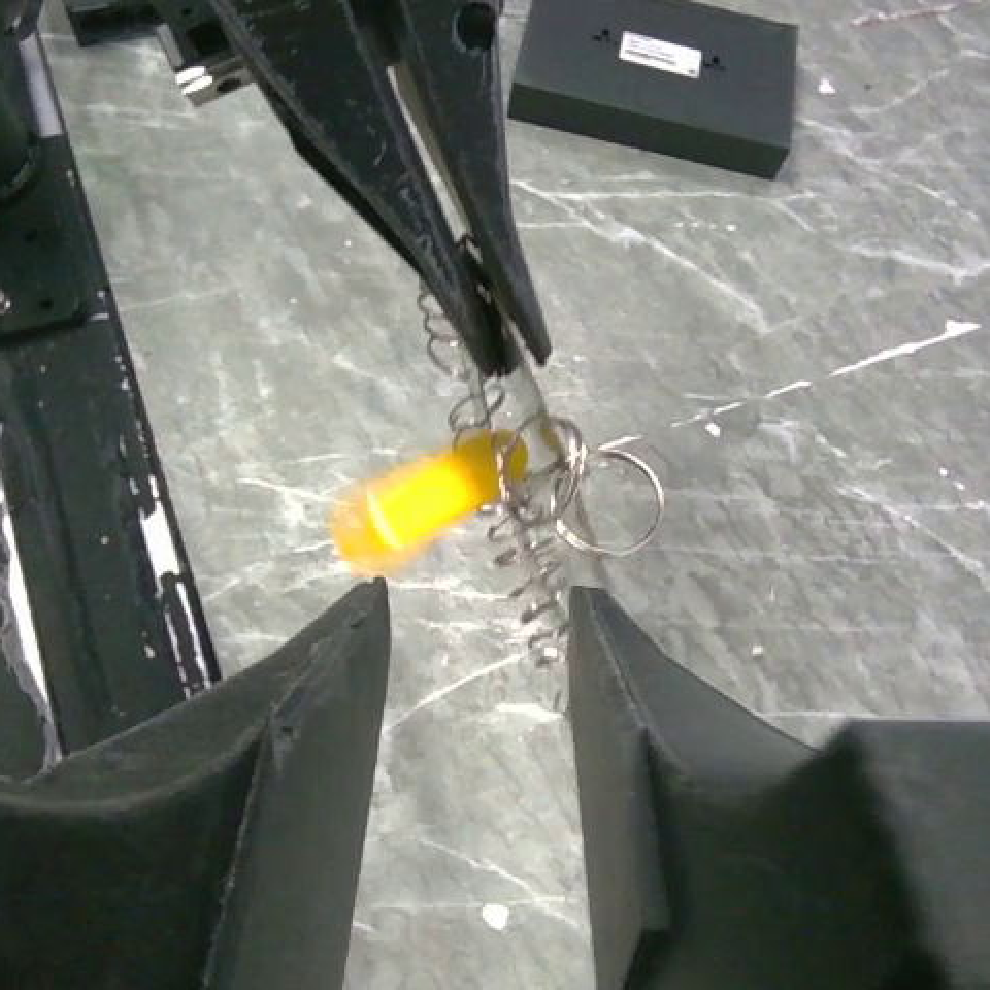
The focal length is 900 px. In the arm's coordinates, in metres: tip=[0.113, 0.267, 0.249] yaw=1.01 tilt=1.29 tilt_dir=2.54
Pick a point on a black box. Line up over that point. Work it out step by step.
Black box: at (661, 77)
Spot straight below the gripper: (439, 769)
Error right in the picture ~ 0.111 m
Error up in the picture ~ 0.370 m
Picture right, in the arm's axes = (cos(yaw), sin(yaw)) = (cos(1.01), sin(1.01)) = (0.532, 0.847)
Picture up, in the arm's axes = (-sin(yaw), cos(yaw)) = (-0.847, 0.532)
Move = error right * picture right + error up * picture up = 0.111 * (0.532, 0.847) + 0.370 * (-0.847, 0.532) = (-0.254, 0.291) m
New position = tip + move = (0.113, 0.267) + (-0.254, 0.291) = (-0.141, 0.558) m
Distance to move = sqrt((-0.254)**2 + 0.291**2) = 0.386 m
Lined up before the move (within 0.02 m)? 0.386 >= 0.02, so no
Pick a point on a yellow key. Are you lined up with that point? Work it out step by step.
Yellow key: at (405, 506)
Spot straight below the gripper: (439, 769)
Error right in the picture ~ -0.014 m
Error up in the picture ~ 0.032 m
Picture right, in the arm's axes = (cos(yaw), sin(yaw)) = (cos(1.01), sin(1.01)) = (0.532, 0.847)
Picture up, in the arm's axes = (-sin(yaw), cos(yaw)) = (-0.847, 0.532)
Move = error right * picture right + error up * picture up = -0.014 * (0.532, 0.847) + 0.032 * (-0.847, 0.532) = (-0.035, 0.005) m
New position = tip + move = (0.113, 0.267) + (-0.035, 0.005) = (0.078, 0.272) m
Distance to move = sqrt((-0.035)**2 + 0.005**2) = 0.035 m
Lined up (within 0.02 m)? 0.035 >= 0.02, so no
